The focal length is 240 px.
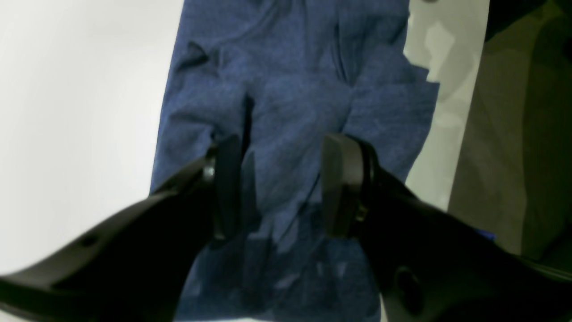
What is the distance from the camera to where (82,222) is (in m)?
0.19

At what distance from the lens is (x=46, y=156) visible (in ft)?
0.61

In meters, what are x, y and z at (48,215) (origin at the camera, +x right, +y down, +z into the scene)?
(-0.189, 0.040, 0.186)

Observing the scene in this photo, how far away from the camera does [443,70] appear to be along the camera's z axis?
0.674 ft

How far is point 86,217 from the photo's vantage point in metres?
0.19

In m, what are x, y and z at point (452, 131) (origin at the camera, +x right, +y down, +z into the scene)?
(0.138, -0.027, 0.206)

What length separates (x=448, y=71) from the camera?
0.675 feet

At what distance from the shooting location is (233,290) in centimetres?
16.1

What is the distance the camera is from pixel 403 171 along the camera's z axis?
0.561 feet

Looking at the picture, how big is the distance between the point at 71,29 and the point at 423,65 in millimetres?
286

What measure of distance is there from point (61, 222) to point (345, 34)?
0.26 m

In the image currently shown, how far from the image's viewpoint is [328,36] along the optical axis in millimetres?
174

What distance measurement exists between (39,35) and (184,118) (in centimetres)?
14.8

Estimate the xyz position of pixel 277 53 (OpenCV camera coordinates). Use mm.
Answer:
(-9, -78, 173)

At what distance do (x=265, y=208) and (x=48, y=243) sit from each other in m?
0.18

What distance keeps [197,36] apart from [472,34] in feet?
0.75

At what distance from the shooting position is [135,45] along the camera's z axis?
0.624 feet

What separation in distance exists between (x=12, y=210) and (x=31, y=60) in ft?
0.39
